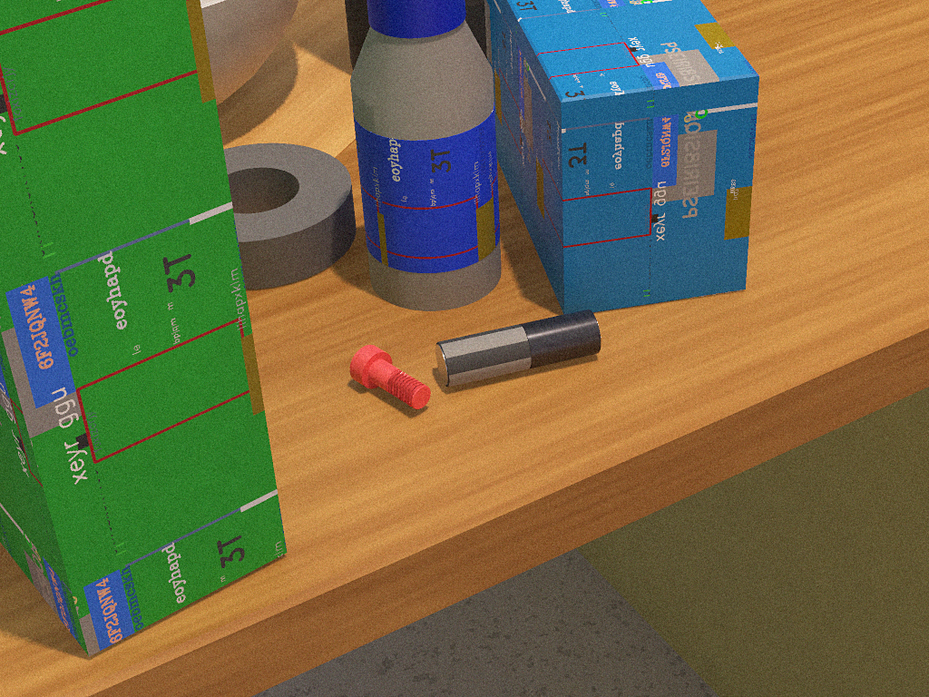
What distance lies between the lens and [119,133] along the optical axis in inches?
13.34

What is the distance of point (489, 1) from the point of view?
567 millimetres

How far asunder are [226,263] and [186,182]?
0.025 metres

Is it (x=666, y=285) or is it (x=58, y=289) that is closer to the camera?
(x=58, y=289)

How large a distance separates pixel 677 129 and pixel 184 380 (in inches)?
7.22

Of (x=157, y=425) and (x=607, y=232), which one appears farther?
(x=607, y=232)

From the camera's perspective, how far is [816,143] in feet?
1.974

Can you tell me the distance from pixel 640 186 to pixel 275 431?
0.445ft

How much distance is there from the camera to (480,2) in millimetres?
621

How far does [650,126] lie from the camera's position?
0.481 metres

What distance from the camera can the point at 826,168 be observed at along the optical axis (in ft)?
1.924

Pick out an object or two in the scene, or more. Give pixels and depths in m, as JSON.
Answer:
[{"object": "battery", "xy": [518, 348], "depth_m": 0.485}, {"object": "bottle", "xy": [426, 156], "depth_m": 0.489}]

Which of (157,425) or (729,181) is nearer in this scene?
(157,425)

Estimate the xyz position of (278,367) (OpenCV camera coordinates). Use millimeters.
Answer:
(-59, 6, 502)

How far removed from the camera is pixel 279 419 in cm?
48.0

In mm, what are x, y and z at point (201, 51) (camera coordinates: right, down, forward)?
(-57, -64, 342)

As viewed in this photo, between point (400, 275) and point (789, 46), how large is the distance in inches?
9.59

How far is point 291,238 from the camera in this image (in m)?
0.531
